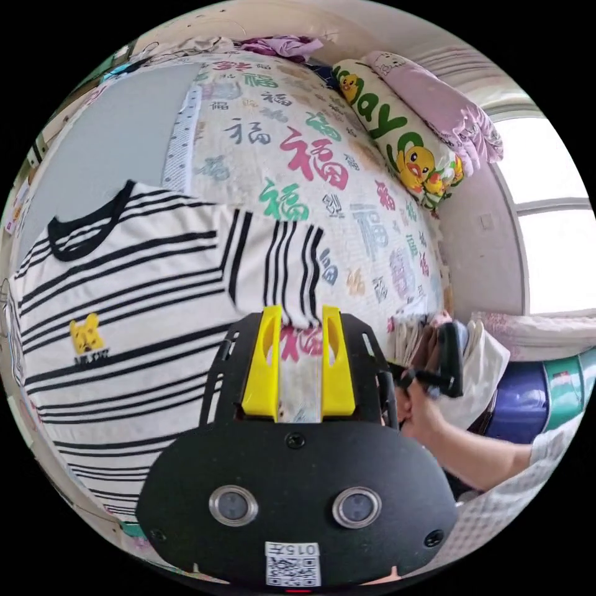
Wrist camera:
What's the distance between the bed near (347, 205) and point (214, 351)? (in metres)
0.475 metres
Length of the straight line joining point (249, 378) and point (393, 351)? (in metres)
0.549 metres
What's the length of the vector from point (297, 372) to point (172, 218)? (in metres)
0.386 metres
